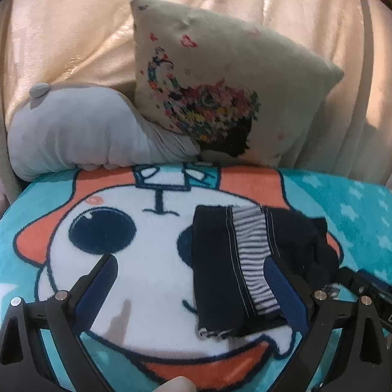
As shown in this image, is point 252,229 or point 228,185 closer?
point 252,229

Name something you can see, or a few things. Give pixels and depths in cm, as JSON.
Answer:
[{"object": "cartoon blanket", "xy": [147, 241], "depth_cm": 22.3}, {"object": "floral cushion", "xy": [223, 90], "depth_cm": 24.1}, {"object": "grey plush pillow", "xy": [78, 136], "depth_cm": 26.0}, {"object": "dark navy pants", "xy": [223, 265], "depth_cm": 16.7}]

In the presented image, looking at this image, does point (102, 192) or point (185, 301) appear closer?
point (185, 301)

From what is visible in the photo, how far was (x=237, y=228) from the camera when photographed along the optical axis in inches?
7.66

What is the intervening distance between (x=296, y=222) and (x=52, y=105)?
411 millimetres

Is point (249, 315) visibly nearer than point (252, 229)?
Yes

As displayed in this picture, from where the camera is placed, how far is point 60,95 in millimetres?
228

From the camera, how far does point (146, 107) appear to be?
309 millimetres

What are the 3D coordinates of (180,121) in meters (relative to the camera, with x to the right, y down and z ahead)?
(-0.026, -0.129, 0.300)

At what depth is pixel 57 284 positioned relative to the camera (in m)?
0.15

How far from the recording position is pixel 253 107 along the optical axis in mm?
257

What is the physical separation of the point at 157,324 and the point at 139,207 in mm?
173

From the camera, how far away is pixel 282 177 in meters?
0.36

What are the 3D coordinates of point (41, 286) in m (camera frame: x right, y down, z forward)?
(-0.188, 0.108, 0.146)

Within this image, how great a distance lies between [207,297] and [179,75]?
0.29m

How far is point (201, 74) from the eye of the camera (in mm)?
227

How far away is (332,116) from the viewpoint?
0.32m

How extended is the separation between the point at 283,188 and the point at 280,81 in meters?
0.20
